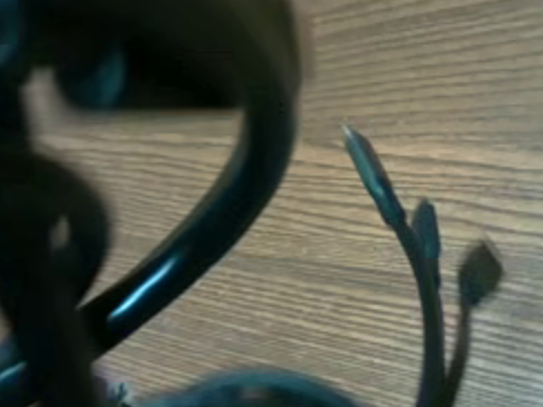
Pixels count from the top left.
point x=401, y=183 depth estimate:
15.1 in.
deeper object, point x=323, y=339 vs point x=154, y=143:
Point x=154, y=143.
point x=526, y=150 depth:
13.6 in.
point x=466, y=58 z distance from camera:
15.4 in.
camera range to point x=363, y=214:
15.3 in.
